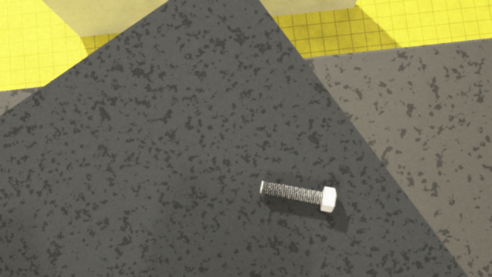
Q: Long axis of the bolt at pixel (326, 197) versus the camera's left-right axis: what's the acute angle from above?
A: about 10 degrees
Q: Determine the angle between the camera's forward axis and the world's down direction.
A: about 7 degrees
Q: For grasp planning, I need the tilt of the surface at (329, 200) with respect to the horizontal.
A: about 1 degree
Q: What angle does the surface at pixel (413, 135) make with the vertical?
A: about 90 degrees
